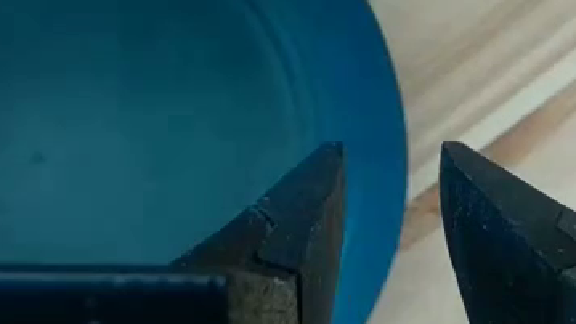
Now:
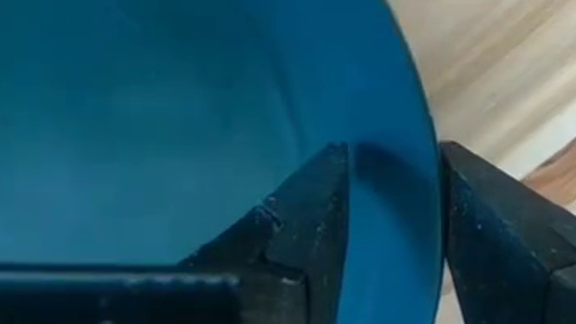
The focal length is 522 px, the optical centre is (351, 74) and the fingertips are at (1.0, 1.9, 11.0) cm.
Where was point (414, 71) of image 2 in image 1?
[391, 75]
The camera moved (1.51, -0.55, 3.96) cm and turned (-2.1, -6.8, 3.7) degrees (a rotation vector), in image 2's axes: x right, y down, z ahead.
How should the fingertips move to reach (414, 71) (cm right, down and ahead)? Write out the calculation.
Match in image 1: (391, 75)
Lens distortion: small
With the camera's turn undone = (391, 75) rotated by (2.1, 6.8, -3.7) degrees = (454, 51)
Parallax in x = 454 - 414 = 40 px
Pixels from centre = 454 - 351 = 103 px
Depth = (focal length · move right - pixels from centre · move ahead) / parallax = (522 · 1.51 - 103 · 3.96) / 40 = (788.22 - 407.88) / 40 = 380.34 / 40 = 9.5 cm
Right of the camera = (x - centre x) · depth / focal length = (414 - 351) · 9.5 / 522 = 1.1 cm
Down from the camera = (y - centre y) · depth / focal length = (71 - 74) · 9.5 / 522 = -0.1 cm
Offset = (right, down, depth) - fingertips = (1.1, -0.1, 9.5) - (1.0, 1.9, 11.0) = (0.1, -2.0, -1.5) cm
Is that point where the fingertips would close? no
